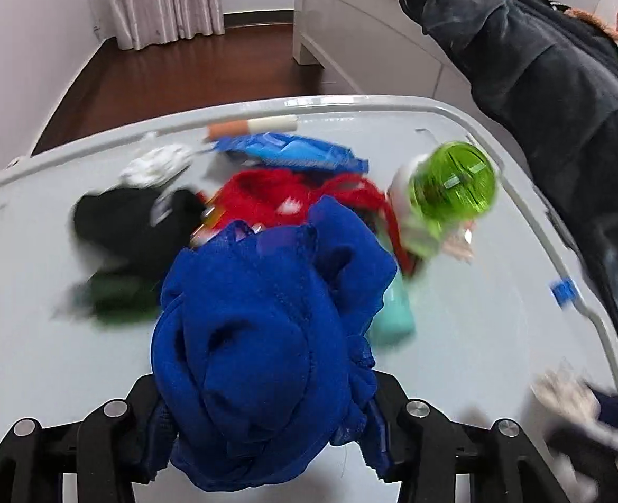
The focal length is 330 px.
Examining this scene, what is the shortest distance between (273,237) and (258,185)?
0.386ft

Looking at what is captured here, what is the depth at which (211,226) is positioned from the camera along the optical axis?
18.4cm

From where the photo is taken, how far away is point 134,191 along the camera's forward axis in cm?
19.6

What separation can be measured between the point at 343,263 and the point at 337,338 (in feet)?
0.076

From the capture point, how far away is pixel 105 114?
38.10 inches

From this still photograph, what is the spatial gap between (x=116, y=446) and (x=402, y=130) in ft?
1.130

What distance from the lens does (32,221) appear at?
0.690 ft

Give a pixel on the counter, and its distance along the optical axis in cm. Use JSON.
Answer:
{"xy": [451, 327], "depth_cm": 19.8}

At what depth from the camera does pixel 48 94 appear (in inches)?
29.76

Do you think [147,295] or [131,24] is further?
[131,24]

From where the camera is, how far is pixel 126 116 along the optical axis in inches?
37.68

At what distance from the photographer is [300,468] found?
3.12 inches

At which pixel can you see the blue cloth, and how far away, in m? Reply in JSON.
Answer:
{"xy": [266, 348], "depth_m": 0.075}

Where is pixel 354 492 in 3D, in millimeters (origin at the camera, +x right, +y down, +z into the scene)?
(29, 125, 135)

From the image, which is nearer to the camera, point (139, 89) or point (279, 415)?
point (279, 415)

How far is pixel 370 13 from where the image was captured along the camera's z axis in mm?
595

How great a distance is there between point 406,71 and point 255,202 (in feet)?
1.789

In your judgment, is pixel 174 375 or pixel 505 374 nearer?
pixel 174 375

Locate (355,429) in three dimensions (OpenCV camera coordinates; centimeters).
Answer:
(1.4, 4.8, 7.9)
